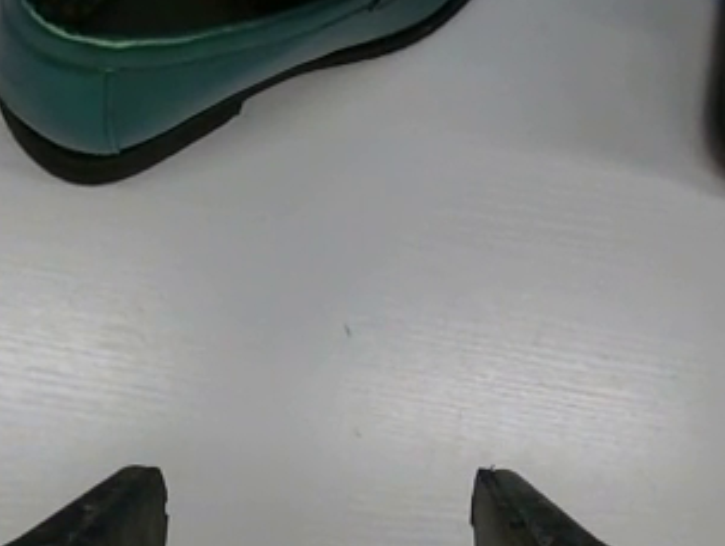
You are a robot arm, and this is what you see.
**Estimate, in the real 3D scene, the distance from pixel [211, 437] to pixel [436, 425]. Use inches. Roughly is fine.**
Around 4 inches

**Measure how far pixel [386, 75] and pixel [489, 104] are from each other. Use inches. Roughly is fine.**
Around 2 inches

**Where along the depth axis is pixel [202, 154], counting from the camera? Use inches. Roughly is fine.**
Around 16 inches

